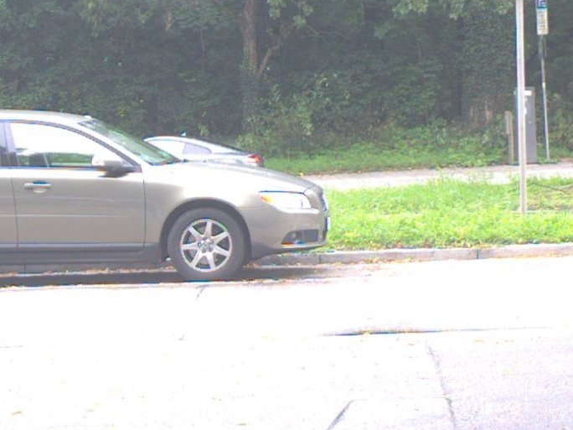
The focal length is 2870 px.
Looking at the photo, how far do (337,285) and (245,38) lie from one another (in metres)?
53.9

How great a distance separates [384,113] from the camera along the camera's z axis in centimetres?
6418

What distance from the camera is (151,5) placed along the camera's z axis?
63767mm

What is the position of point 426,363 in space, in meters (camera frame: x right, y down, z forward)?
(0.83, 0.87, 17.02)

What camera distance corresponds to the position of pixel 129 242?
950 inches

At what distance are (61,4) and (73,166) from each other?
37327 mm

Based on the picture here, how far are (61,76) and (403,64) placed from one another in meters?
7.64

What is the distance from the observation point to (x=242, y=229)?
946 inches

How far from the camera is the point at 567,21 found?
60.1 metres

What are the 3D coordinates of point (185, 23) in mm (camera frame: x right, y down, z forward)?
(-2325, -4373, 65942)

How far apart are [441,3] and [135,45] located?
26.6 feet

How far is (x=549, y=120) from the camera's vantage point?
197ft

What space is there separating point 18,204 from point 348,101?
130ft

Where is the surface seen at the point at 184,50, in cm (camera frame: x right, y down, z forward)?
(-233, -375, 6579)

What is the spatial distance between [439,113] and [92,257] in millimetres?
40145

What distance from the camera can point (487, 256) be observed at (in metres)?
25.7

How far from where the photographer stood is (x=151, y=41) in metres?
65.7

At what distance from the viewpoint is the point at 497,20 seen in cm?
6302
